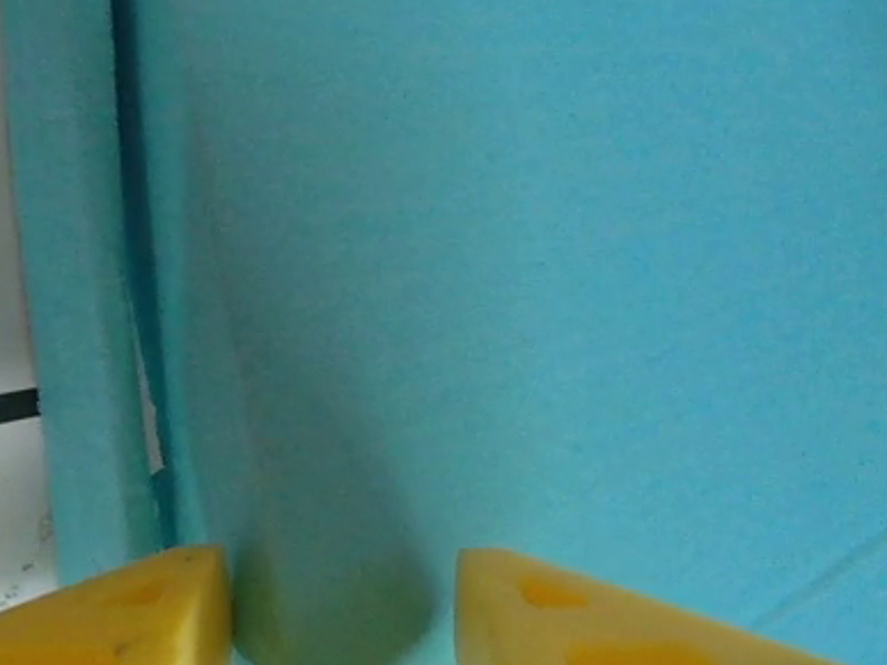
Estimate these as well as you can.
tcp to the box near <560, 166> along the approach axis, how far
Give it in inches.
2.0 in along the approach axis.
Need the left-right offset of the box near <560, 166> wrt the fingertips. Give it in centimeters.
For the box near <560, 166>: 3.1 cm to the right.
